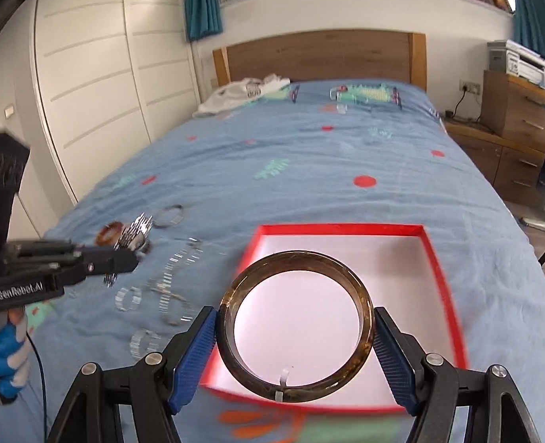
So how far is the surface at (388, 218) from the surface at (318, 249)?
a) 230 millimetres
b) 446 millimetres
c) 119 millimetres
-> c
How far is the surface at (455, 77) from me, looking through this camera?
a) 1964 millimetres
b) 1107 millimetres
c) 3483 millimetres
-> b
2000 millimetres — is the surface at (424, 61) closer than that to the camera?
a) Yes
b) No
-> a
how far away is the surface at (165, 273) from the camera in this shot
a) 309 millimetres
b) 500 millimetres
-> a
